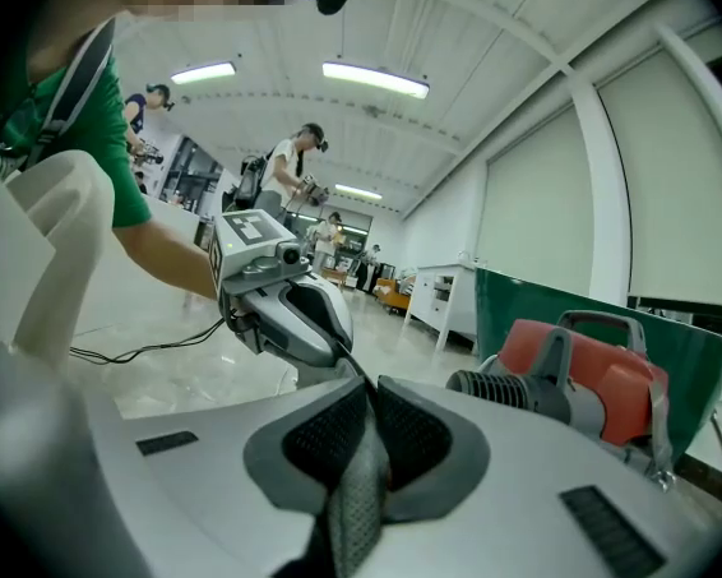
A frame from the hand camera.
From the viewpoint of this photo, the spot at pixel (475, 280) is 87.3 cm away.
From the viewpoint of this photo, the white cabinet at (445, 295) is 161.6 cm away.
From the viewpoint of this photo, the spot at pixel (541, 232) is 122.3 cm away.
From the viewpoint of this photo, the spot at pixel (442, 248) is 280.1 cm away.
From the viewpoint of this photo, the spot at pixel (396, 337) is 164.4 cm away.
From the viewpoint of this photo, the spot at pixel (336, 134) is 290.8 cm away.
